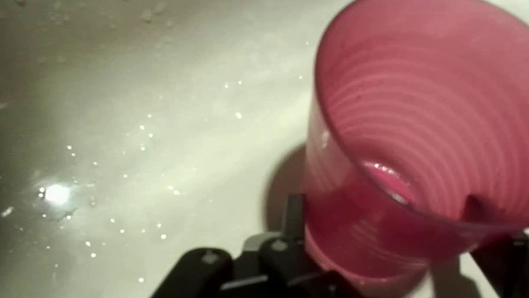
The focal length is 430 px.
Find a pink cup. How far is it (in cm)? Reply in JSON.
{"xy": [452, 134], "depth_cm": 15.2}
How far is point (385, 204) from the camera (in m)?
0.097
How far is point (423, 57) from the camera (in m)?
0.138
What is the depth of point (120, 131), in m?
0.177
